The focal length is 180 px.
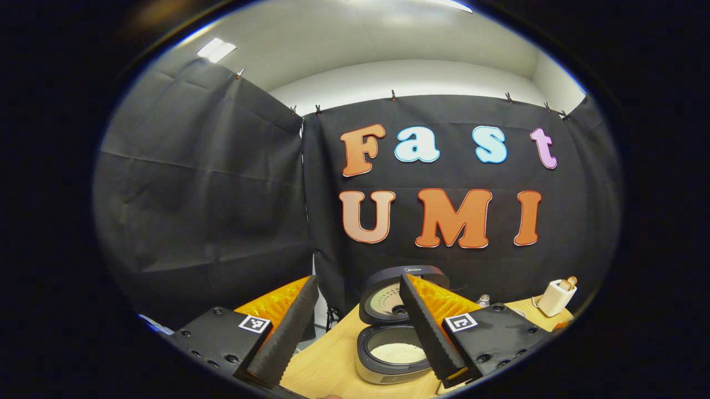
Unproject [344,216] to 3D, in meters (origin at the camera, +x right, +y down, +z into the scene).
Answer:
(-0.068, 0.094, 0.990)

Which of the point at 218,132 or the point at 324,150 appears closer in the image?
the point at 218,132

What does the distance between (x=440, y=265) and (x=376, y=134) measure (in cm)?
83.6

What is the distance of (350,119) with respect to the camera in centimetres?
100.8

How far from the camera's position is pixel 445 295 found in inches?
4.00

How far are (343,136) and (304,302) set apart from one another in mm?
1058

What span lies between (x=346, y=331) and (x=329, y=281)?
513mm

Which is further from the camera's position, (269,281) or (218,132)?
(269,281)

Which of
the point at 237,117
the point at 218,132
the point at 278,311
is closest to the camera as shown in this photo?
the point at 278,311

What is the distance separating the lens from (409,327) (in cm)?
34.5

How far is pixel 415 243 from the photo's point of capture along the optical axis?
77.5 cm

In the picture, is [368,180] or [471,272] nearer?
[471,272]

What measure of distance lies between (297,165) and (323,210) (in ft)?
1.220

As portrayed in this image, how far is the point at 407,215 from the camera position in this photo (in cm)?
80.6

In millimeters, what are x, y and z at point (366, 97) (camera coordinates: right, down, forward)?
(65, -798, 1009)

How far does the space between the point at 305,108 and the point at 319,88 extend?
246 millimetres

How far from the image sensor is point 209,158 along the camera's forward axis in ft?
1.631

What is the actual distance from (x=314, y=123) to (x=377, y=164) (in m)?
0.626

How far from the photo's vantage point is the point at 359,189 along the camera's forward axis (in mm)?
950

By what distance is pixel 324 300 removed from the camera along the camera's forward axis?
1029 mm

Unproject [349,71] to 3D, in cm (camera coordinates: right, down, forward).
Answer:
(-6.5, -126.7, 112.3)

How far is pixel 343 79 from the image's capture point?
3.674 ft

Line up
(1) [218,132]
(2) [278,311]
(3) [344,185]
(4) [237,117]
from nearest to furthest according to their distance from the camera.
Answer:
(2) [278,311] < (1) [218,132] < (4) [237,117] < (3) [344,185]
